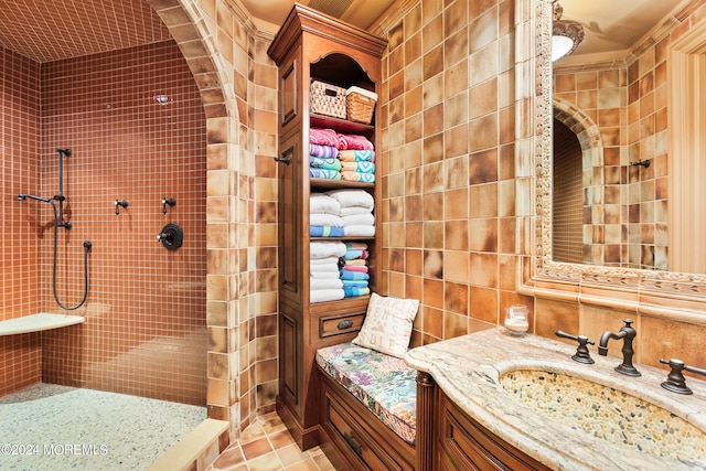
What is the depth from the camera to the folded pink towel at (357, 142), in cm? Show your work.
Edge pixels: (337, 146), (374, 147)
Actual size parallel to the image plane: about 24.5 cm
Size in pixels = sqrt((374 - 337)^2 + (147 - 146)^2) = 37 px
Focal length: about 290 px
Distance = focal length * actual size / size in pixels = 290 * 24.5 / 37 = 192.0 cm
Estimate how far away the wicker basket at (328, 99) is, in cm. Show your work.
Edge pixels: (312, 81), (345, 118)
Actual size parallel to the image plane: about 32.0 cm
Size in pixels = sqrt((345 - 312)^2 + (118 - 81)^2) = 50 px
Distance = focal length * actual size / size in pixels = 290 * 32.0 / 50 = 185.6 cm
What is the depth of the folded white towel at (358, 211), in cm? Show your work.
Edge pixels: (339, 212), (372, 209)
Actual size parallel to the image plane: about 21.8 cm
Size in pixels = sqrt((372 - 339)^2 + (212 - 209)^2) = 33 px
Distance = focal length * actual size / size in pixels = 290 * 21.8 / 33 = 191.6 cm
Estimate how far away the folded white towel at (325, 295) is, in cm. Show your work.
Edge pixels: (309, 296), (345, 295)
Actual size parallel to the image plane: about 22.0 cm
Size in pixels = sqrt((345 - 309)^2 + (296 - 295)^2) = 36 px
Distance = focal length * actual size / size in pixels = 290 * 22.0 / 36 = 177.2 cm
